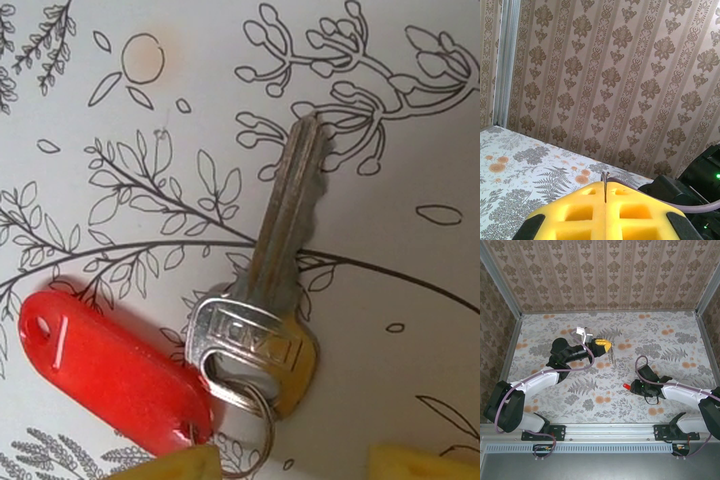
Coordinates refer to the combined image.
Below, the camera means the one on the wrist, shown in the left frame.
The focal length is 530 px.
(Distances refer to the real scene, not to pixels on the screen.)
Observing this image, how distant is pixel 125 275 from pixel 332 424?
49mm

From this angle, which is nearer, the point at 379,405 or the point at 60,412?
the point at 379,405

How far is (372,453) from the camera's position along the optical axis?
0.086 m

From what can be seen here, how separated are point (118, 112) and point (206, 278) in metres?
0.035

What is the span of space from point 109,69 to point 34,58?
18 mm

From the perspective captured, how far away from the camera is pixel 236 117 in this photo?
0.092 m

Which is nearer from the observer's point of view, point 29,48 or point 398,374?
point 398,374

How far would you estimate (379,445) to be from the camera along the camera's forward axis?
0.085m

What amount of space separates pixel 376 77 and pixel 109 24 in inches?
2.00

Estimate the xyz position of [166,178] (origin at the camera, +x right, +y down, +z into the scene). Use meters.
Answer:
(-0.013, -0.011, 0.100)

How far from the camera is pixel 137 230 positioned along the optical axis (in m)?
0.104

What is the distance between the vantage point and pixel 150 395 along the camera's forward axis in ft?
0.342

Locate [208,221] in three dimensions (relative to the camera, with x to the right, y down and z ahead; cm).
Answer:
(-0.6, -0.3, 9.7)

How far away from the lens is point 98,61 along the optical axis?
10.3 centimetres

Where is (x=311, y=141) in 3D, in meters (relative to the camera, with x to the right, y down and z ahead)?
(0.012, -0.016, 0.086)

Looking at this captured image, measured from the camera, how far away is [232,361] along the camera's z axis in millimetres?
98

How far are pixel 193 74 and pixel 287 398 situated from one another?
59 millimetres

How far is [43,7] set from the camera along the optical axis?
10.7cm

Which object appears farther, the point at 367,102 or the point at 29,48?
the point at 29,48

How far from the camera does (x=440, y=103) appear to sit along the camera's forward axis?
0.253ft

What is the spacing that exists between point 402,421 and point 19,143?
9.2 centimetres
